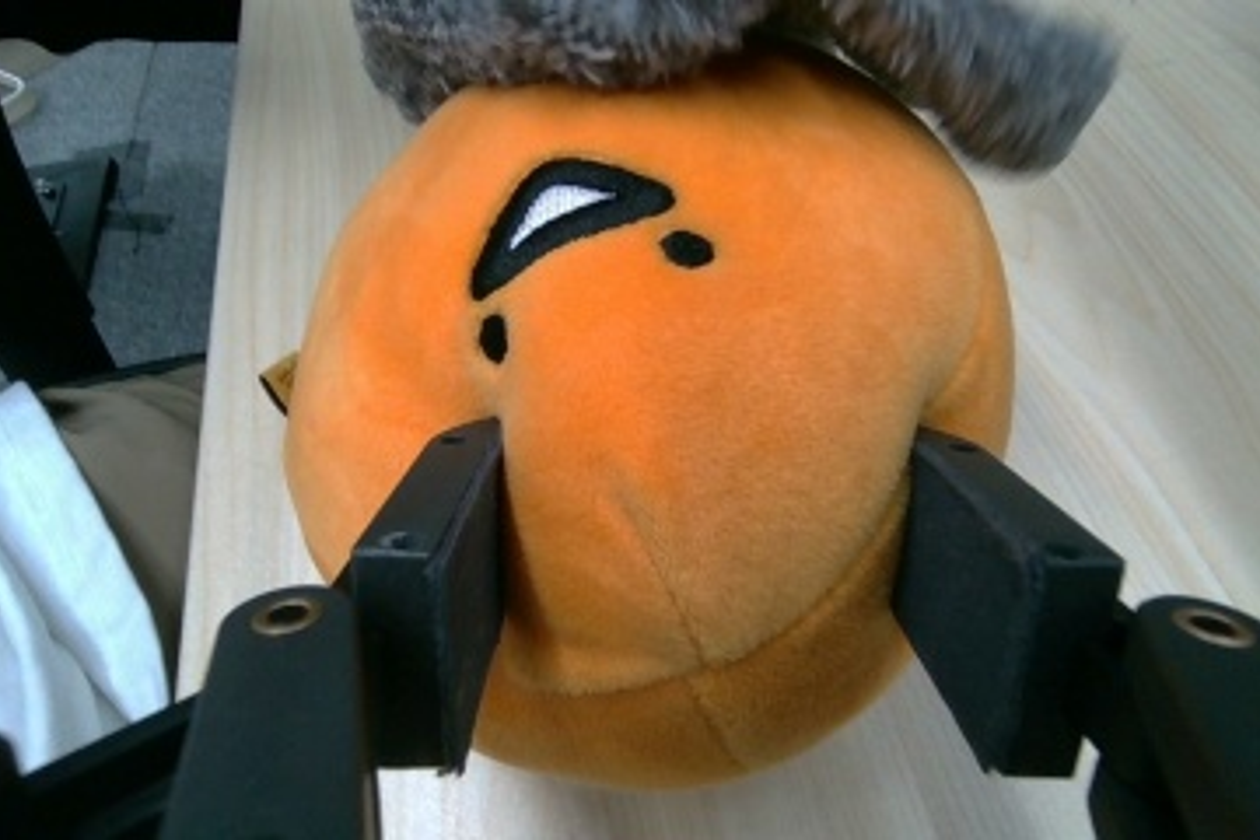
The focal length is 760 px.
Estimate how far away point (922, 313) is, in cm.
8.8
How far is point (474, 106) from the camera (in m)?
0.102
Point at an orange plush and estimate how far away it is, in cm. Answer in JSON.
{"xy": [666, 351], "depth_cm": 8.0}
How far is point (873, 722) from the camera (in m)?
0.156
